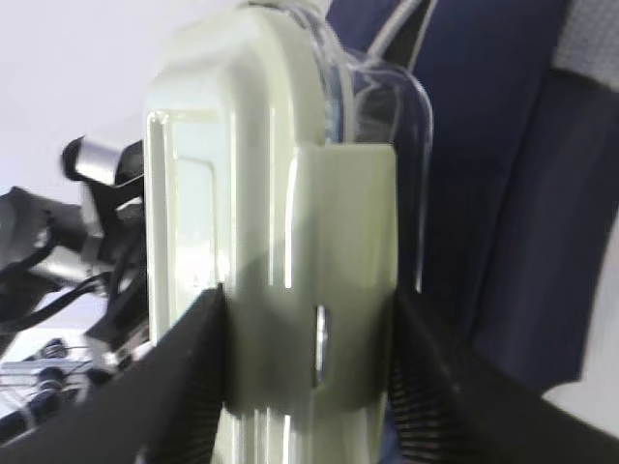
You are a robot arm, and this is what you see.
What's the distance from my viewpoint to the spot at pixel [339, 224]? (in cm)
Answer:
9.8 cm
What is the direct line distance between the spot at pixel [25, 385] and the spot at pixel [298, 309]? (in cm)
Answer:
199.7 cm
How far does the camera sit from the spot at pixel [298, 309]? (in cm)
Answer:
9.9 cm
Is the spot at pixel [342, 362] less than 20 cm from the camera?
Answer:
yes
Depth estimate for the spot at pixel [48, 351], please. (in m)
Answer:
1.855 m
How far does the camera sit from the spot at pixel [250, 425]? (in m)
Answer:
0.112 m
